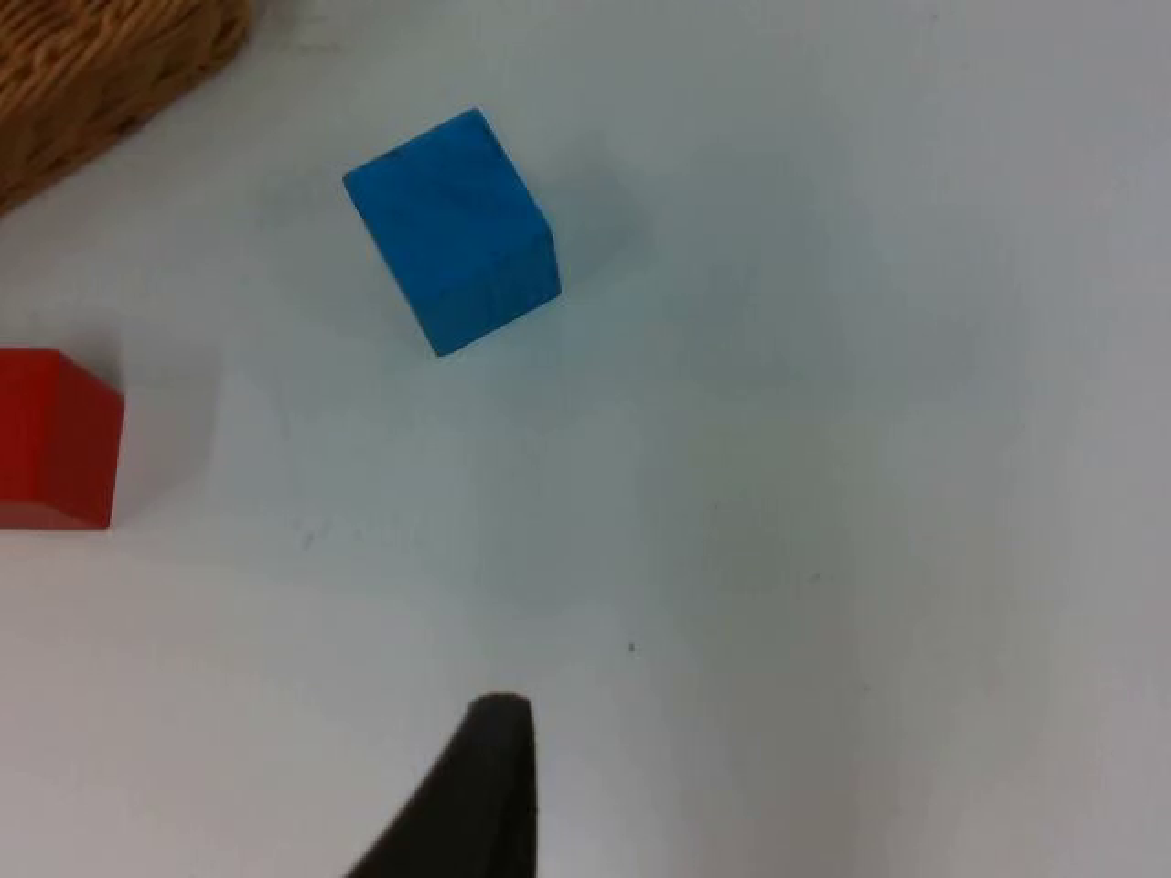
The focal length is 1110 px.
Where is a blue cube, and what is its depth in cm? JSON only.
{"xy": [451, 227], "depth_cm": 34.8}
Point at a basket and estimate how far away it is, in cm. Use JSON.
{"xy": [99, 74], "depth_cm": 36.4}
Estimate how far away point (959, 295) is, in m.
0.39
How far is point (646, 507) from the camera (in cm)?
37.0
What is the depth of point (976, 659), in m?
0.35
